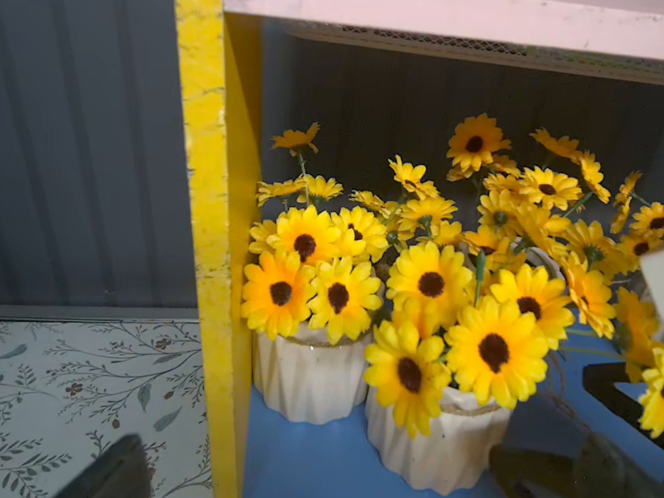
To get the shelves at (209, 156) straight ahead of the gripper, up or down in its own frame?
up
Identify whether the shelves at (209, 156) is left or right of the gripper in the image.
left
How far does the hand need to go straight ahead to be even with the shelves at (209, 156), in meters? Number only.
0.066
